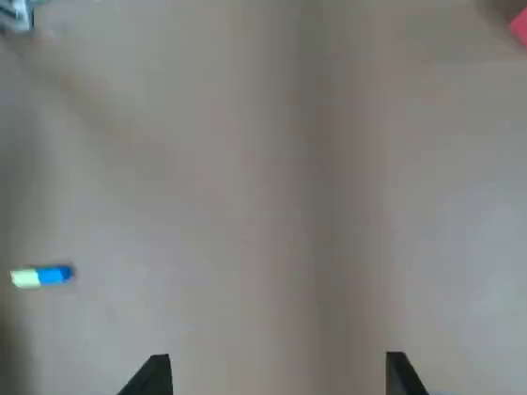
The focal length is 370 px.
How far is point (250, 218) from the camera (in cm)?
56.2
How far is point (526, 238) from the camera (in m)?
0.527
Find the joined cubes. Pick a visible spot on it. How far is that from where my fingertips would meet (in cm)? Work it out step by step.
Where the fingertips would meet: pixel (281, 354), depth ≈ 15.6 cm
Joined cubes: pixel (42, 275), depth ≈ 57.3 cm
Forward = object depth - fingertip depth = 57.3 - 15.6 = 41.7 cm
Right of the fingertips ≈ -40.3 cm
Down from the fingertips ≈ 2.1 cm
Total distance = √(forward² + right² + down²) = √(41.7² + (-40.3)² + 2.1²) = 58.0 cm
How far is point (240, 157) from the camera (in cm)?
55.7
